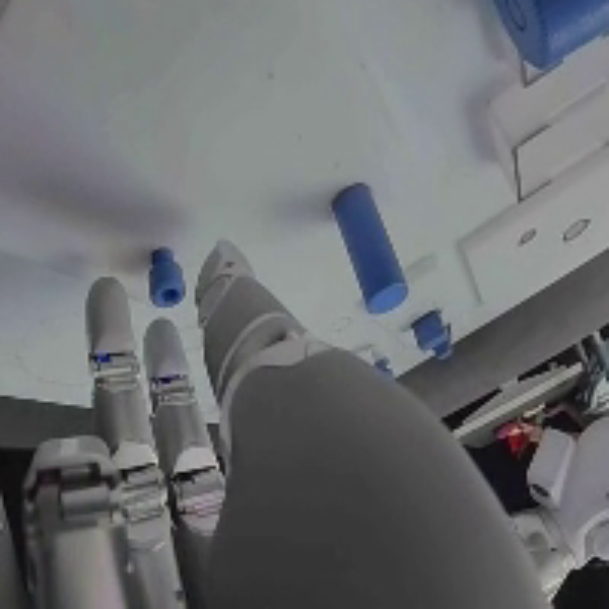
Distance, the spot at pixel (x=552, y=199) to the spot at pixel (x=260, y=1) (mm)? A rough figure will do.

Somewhere around 199 mm.

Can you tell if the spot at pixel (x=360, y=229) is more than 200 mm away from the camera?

no

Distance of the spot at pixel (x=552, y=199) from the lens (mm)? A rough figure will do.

Roughly 219 mm from the viewpoint.

